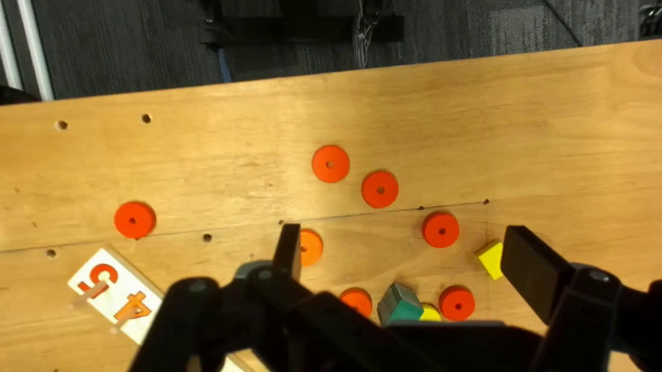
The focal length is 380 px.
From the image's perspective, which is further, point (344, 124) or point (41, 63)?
point (41, 63)

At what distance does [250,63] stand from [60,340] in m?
1.005

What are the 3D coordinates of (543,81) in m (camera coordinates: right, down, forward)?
(0.210, -0.107, 0.378)

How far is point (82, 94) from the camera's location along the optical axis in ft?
4.042

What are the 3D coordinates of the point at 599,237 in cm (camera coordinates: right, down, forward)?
(28.4, 5.3, 40.4)

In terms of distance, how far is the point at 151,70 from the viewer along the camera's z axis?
122.5 cm

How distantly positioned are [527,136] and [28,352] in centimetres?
56.9

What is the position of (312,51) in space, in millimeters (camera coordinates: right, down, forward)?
(-65, -444, 1233)

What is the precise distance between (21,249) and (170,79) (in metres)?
0.967

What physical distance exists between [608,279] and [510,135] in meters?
0.301

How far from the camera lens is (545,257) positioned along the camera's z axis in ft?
0.427

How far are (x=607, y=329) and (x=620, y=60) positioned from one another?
0.401 metres

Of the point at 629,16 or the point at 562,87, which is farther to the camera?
the point at 629,16

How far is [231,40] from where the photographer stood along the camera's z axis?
1.205 meters

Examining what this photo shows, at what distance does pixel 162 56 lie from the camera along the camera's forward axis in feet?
3.998

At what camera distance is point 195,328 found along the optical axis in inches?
3.57

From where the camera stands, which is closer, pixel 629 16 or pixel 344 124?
pixel 344 124

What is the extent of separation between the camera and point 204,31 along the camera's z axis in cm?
119.8

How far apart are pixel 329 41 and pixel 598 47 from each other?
0.942 meters

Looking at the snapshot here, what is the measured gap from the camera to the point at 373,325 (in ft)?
0.285

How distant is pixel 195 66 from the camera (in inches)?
48.34
